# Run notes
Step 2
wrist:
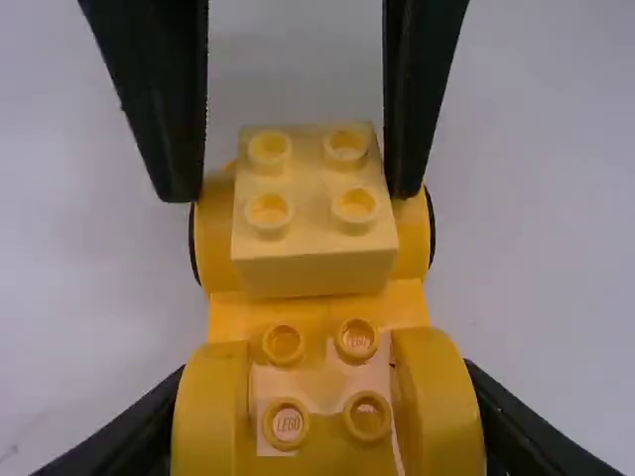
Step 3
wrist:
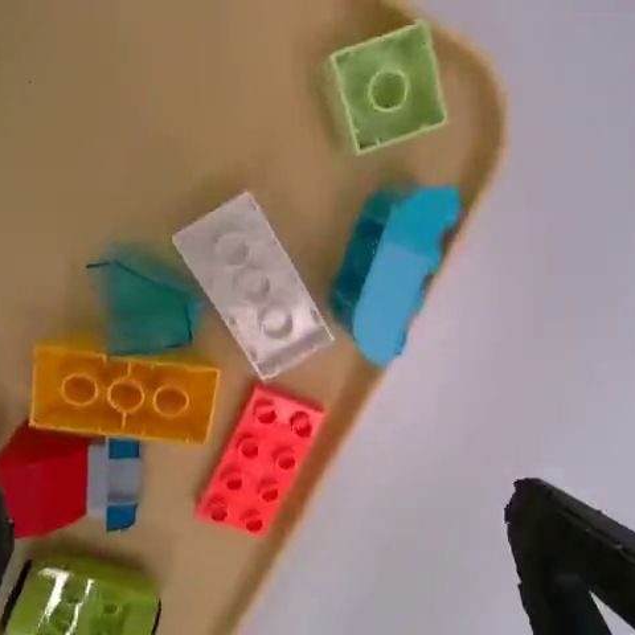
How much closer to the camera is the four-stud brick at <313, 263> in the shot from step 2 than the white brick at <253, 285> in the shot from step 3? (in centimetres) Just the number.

10.8

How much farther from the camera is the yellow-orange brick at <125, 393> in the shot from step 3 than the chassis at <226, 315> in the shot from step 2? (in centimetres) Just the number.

9.3

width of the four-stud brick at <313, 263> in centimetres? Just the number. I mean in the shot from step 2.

3.2

